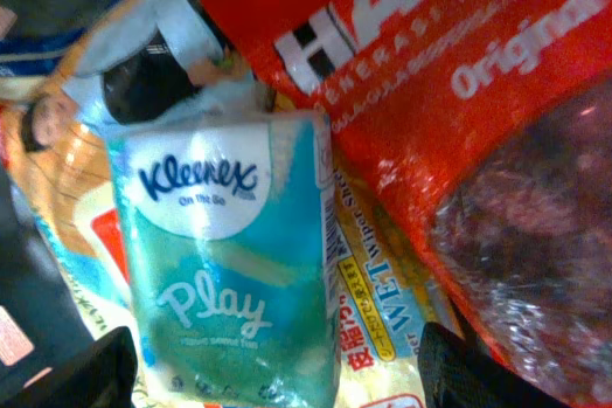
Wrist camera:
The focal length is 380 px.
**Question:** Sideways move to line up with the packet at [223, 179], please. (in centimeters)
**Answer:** Left 1.1 centimeters

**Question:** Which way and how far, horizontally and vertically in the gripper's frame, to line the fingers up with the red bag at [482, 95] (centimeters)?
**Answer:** Right 4.6 centimeters, up 5.9 centimeters

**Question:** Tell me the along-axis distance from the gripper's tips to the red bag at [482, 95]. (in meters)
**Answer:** 0.015 meters

